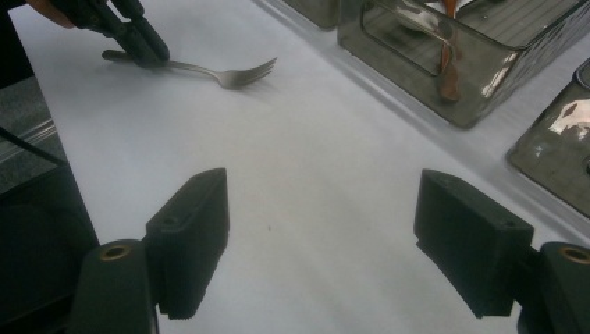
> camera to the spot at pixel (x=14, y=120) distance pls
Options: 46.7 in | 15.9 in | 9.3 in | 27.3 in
46.7 in
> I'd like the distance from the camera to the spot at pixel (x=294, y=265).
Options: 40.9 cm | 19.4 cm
19.4 cm
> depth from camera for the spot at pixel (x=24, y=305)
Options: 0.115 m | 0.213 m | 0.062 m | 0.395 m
0.213 m
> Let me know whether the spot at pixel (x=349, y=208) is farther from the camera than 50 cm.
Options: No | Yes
No
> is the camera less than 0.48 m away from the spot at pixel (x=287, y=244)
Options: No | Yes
Yes
